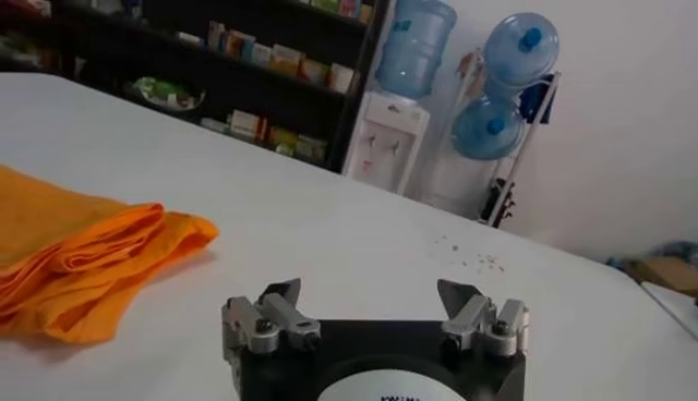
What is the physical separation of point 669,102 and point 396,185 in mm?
1340

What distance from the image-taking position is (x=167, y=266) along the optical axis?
1.033 ft

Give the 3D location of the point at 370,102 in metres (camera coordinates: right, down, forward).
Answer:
(0.072, -0.419, 1.510)

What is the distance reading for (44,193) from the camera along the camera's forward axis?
0.318 metres

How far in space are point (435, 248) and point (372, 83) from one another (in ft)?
4.547

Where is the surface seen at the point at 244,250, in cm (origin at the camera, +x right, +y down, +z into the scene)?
(-11.4, 5.0, 37.4)

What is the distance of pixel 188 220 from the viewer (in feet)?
1.064

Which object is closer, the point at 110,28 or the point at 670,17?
the point at 670,17

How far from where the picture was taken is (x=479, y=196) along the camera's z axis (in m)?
1.957

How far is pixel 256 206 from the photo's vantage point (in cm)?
46.9

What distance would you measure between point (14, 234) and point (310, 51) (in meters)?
1.761

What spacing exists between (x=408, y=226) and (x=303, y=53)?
1.547 metres

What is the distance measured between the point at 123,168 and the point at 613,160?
6.892ft

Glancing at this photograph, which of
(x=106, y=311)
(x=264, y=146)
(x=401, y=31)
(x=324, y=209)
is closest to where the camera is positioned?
(x=106, y=311)

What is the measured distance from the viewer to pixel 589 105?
1718 mm

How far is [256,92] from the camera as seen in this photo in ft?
6.382

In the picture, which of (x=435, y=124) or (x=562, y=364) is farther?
(x=435, y=124)

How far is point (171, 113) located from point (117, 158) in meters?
1.543

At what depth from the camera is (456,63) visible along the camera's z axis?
5.711ft

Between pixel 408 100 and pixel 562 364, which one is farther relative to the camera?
pixel 408 100

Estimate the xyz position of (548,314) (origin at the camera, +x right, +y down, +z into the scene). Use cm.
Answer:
(23.6, 13.6, 43.0)

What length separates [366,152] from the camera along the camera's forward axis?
1.614m

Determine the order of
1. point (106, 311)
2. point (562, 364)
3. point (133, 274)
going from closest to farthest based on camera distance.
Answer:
point (106, 311) → point (133, 274) → point (562, 364)
